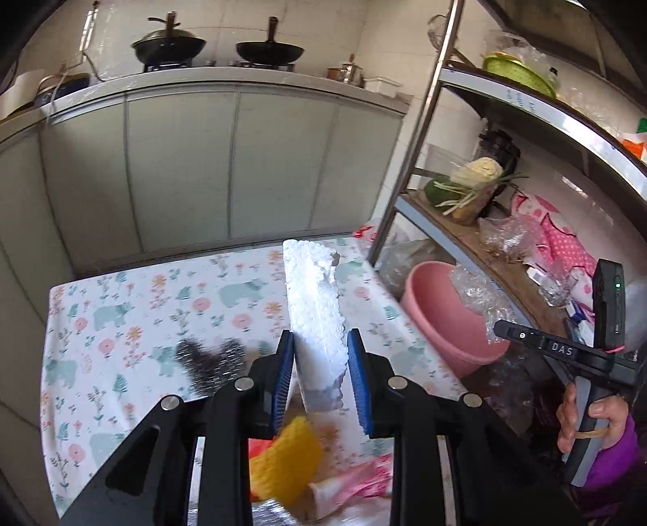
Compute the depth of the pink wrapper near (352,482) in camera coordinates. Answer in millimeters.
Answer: Looks like 147 mm.
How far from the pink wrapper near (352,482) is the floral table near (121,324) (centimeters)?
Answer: ~30.1 cm
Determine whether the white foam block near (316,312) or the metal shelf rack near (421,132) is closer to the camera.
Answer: It's the white foam block.
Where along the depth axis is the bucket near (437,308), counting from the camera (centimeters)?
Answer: 50.5 cm from the camera.
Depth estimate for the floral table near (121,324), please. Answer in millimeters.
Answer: The depth is 229 mm.
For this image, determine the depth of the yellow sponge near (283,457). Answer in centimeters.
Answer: Depth: 14.1 cm.
